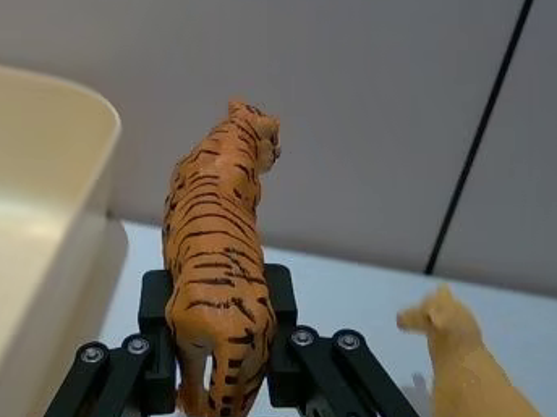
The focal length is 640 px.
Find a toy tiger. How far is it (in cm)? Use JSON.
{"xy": [219, 307], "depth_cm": 15.3}
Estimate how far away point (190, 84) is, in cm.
35.0
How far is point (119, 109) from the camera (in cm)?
35.9
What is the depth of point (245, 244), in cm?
16.7
